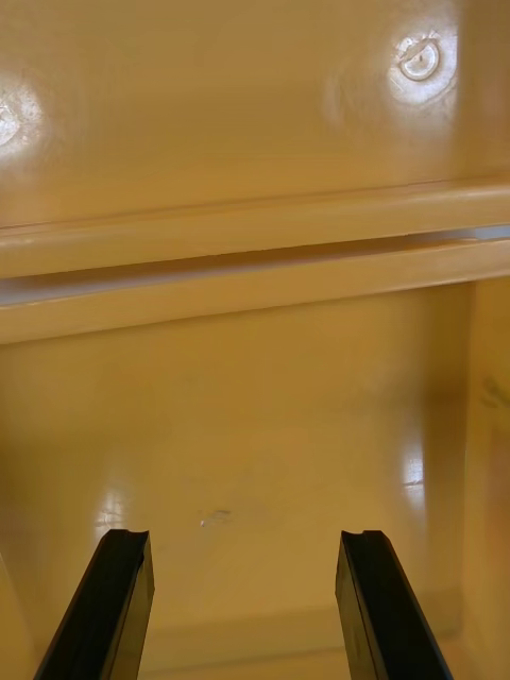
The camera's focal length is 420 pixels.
[request] Could you work out the distance between the spot at pixel (x=391, y=342) and the yellow bin seen at (x=256, y=404)?
A: 8.4 cm
B: 4.6 cm
[reply] A
[request] need distance the spot at pixel (x=27, y=502) to the spot at pixel (x=210, y=562)
A: 6.7 cm
B: 21.9 cm
C: 12.2 cm
[reply] C
[request] What distance is the yellow bin seen at (x=256, y=404) from the camera at?
A: 53.4 cm
B: 24.3 cm
[reply] B
[request] How far does the camera sit from the spot at pixel (x=27, y=502)?
A: 25.3 cm
B: 49.5 cm
[reply] A
[request] What's the as-the-crow-flies distance from the spot at pixel (x=205, y=319) to the spot at pixel (x=64, y=60)?
A: 8.0 cm
B: 13.7 cm
C: 2.7 cm
D: 4.6 cm
[reply] B
[request] camera to the spot at pixel (x=391, y=342) distance pls
A: 23.7 cm
B: 11.0 cm
[reply] A
